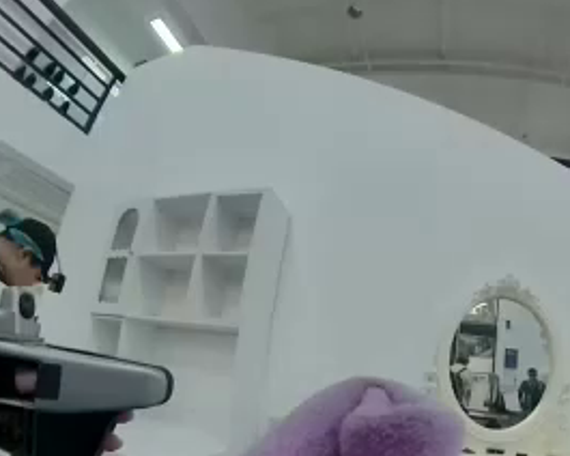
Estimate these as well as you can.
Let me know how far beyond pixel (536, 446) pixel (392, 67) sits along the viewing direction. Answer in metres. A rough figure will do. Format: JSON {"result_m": 4.2}
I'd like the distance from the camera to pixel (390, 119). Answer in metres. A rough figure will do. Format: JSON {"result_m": 1.8}
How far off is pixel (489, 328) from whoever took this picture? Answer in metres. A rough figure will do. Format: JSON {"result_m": 1.1}
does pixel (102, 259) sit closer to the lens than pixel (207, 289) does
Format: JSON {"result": false}
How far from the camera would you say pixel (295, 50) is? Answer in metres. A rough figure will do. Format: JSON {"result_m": 5.3}
